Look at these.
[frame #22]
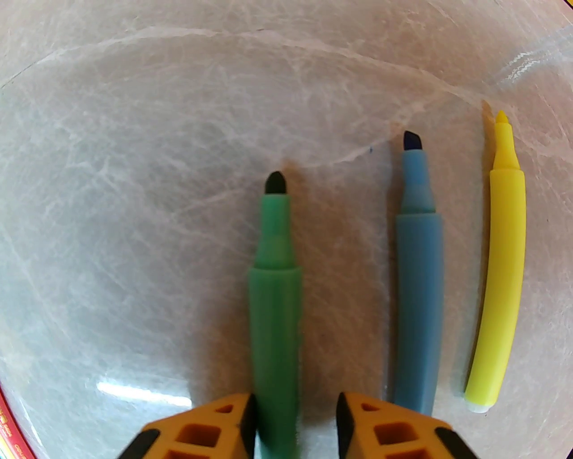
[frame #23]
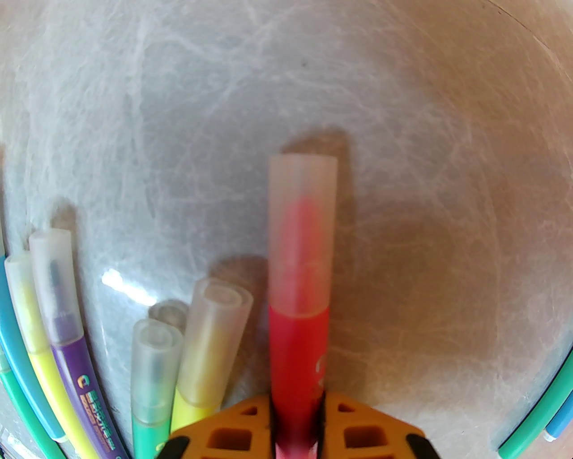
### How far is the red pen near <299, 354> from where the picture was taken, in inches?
2.9 inches

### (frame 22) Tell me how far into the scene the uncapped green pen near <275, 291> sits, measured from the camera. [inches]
3.1 inches

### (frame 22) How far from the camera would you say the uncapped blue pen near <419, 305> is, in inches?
3.3 inches

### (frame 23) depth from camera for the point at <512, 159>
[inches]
2.8 inches

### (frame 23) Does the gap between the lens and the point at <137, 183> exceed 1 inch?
Yep

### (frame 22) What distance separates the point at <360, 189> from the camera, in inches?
3.6 inches

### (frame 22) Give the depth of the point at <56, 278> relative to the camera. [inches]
3.2 inches

